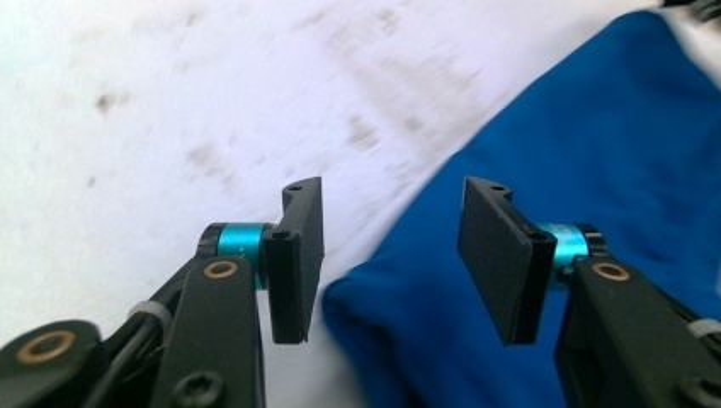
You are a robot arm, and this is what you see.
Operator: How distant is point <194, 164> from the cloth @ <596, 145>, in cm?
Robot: ~20.5 cm
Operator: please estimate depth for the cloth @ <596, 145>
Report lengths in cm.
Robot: ~20.1 cm
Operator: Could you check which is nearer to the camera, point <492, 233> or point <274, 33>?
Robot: Point <492, 233>
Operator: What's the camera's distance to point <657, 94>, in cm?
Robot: ~21.8 cm
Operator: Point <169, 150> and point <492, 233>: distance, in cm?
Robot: ~13.5 cm
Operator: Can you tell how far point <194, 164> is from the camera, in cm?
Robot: ~15.5 cm
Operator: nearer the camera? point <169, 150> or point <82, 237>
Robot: Point <82, 237>
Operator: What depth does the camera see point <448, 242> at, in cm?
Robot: ~15.4 cm
